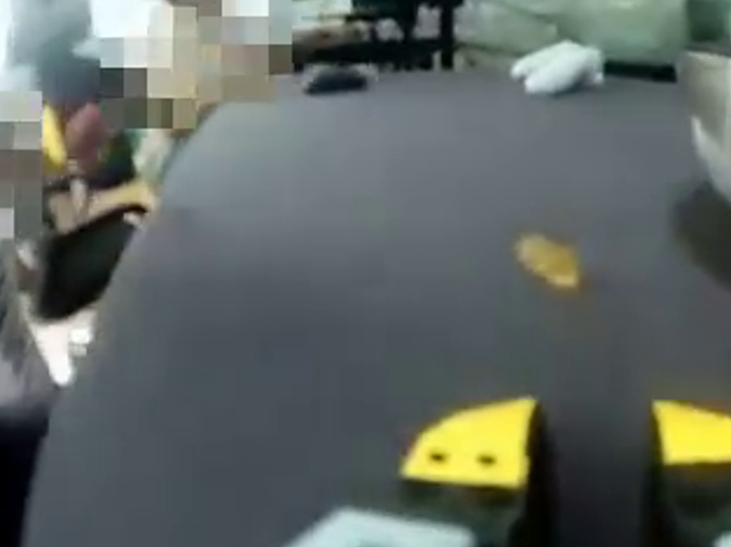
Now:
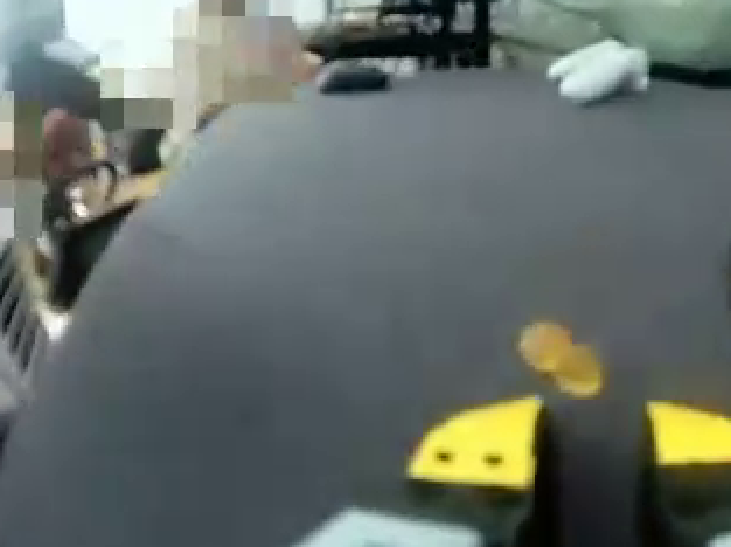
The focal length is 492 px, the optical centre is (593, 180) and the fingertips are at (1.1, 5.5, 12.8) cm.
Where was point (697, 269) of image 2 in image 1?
[651, 232]
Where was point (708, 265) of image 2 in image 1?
[659, 226]
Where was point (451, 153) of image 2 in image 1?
[435, 140]
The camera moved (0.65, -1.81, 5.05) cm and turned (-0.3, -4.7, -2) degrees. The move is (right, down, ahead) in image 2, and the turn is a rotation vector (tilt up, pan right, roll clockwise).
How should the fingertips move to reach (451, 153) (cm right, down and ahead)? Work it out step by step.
Match in image 1: (435, 140)
Lens distortion: too large to triangulate
Depth by eye ≈ 34.8 cm
Right of the camera ≈ -10.3 cm
Down from the camera ≈ -2.0 cm
Offset = (right, down, depth) - fingertips = (-10.3, -2.0, 34.8) - (1.1, 5.5, 12.8) = (-11.4, -7.5, 22.0) cm
Is that point where the fingertips would close? no
